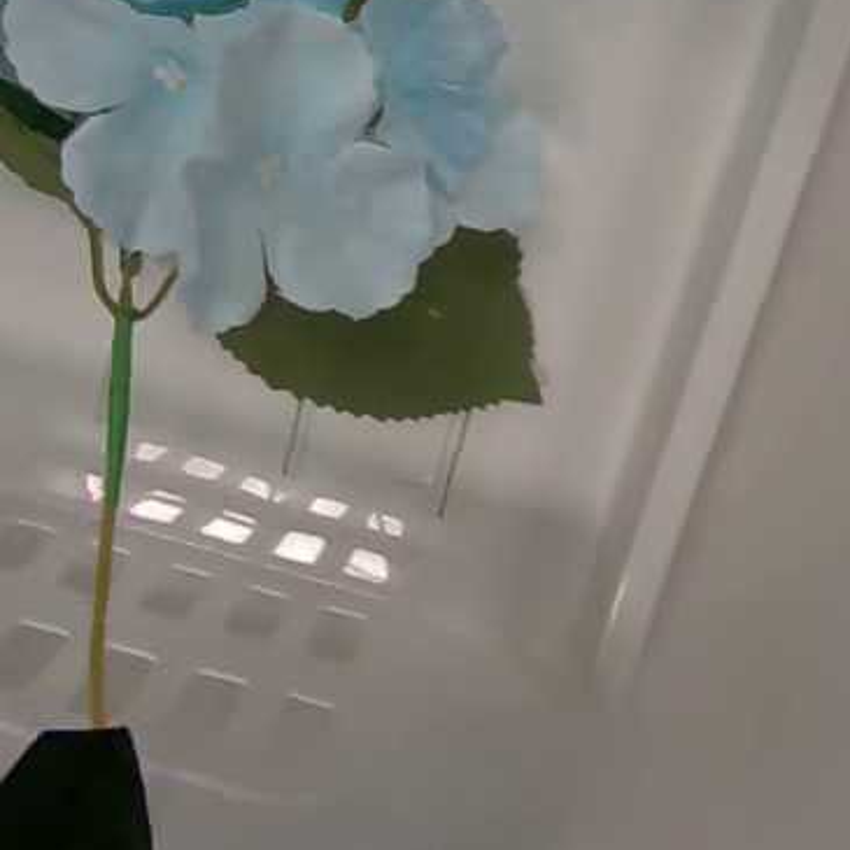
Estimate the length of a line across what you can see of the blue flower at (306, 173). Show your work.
Physical size ≈ 6.4 cm
Opposite edges: (306, 8), (306, 308)
Size in the image = 308 − 8 = 300 px
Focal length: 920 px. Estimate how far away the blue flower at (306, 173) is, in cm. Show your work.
Distance = focal length × physical size ÷ size in the image = 920 × 6.4 ÷ 300 = 19.6 cm
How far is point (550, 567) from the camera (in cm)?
30.0
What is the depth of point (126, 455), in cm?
29.5
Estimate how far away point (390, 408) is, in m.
0.286
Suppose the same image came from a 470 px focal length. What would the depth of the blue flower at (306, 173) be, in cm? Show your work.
Distance = focal length × physical size ÷ size in the image = 470 × 6.4 ÷ 300 = 10.0 cm
